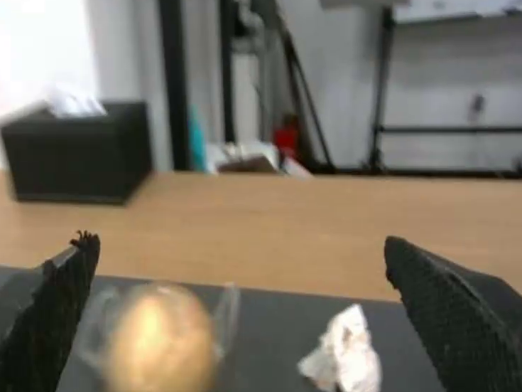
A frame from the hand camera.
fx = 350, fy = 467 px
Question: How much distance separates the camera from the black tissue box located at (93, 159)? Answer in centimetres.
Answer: 50.6

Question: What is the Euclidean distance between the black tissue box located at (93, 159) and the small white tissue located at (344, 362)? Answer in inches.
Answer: 16.1

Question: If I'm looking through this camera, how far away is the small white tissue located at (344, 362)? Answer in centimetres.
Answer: 22.9

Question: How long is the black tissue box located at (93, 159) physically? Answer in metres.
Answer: 0.220

